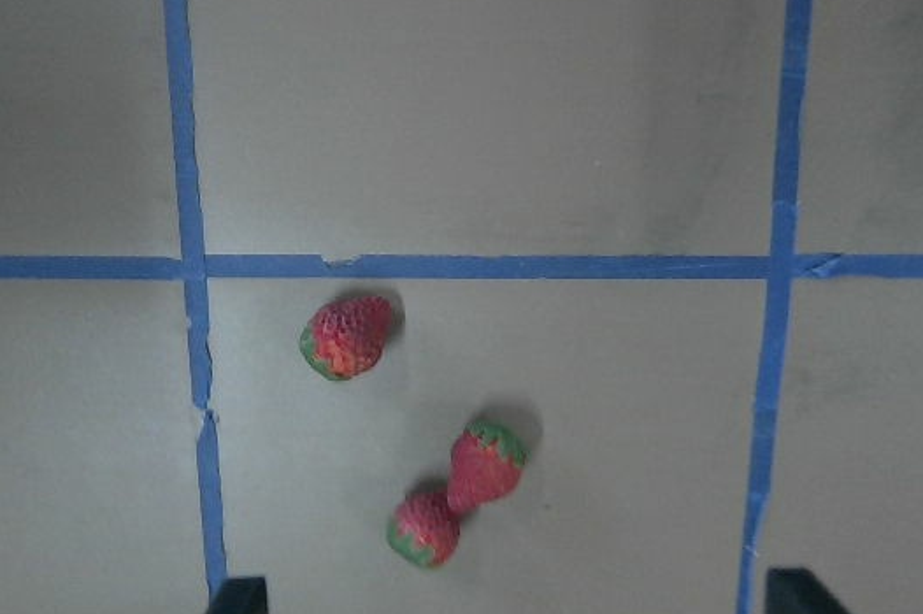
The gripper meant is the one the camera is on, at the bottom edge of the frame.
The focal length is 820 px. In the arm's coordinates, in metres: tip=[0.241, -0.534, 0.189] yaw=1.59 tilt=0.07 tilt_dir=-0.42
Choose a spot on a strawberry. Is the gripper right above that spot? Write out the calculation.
Strawberry: at (344, 335)
Where the gripper would land: (495, 360)
Gap right in the image ≈ -0.059 m
Gap up in the image ≈ 0.018 m
Image right, in the arm's axes = (cos(yaw), sin(yaw)) = (cos(1.59), sin(1.59)) = (-0.019, 1.000)
Image up, in the arm's axes = (-sin(yaw), cos(yaw)) = (-1.000, -0.019)
Move = gap right * image right + gap up * image up = -0.059 * (-0.019, 1.000) + 0.018 * (-1.000, -0.019) = (-0.017, -0.059) m
New position = tip + move = (0.241, -0.534) + (-0.017, -0.059) = (0.224, -0.593) m
Distance to move = sqrt((-0.017)^2 + (-0.059)^2) = 0.061 m
Lined up (within 0.02 m)? 0.061 >= 0.02, so no
